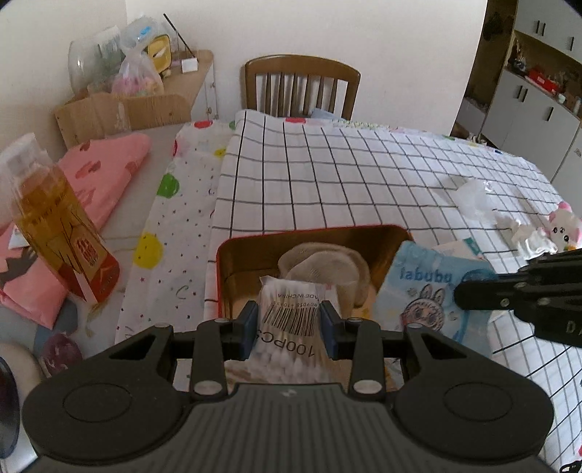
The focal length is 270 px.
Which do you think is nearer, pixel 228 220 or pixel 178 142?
pixel 228 220

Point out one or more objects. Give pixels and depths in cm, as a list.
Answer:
- red tin [382, 232]: 26.1 cm
- black grid [363, 175]: 41.2 cm
- folded pink cloth [106, 171]: 35.8 cm

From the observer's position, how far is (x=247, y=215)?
33.6 centimetres

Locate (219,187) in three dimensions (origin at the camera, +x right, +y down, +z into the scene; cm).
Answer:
(-9.4, -7.4, 35.4)

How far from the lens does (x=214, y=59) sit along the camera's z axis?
0.902 metres

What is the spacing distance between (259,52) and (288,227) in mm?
960

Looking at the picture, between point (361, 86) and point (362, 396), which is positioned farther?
point (361, 86)

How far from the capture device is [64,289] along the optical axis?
237 mm

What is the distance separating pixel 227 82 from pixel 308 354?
1158 mm

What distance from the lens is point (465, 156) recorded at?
0.510 meters

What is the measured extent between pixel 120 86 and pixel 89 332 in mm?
525

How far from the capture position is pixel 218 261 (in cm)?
21.2

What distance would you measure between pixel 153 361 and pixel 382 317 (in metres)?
0.152

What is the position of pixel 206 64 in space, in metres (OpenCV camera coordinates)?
(-0.295, -0.632, 0.788)

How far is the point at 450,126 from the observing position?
1.272m

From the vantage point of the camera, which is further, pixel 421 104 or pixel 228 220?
pixel 421 104

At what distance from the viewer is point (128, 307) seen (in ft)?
0.789

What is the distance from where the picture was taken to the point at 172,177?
14.97 inches
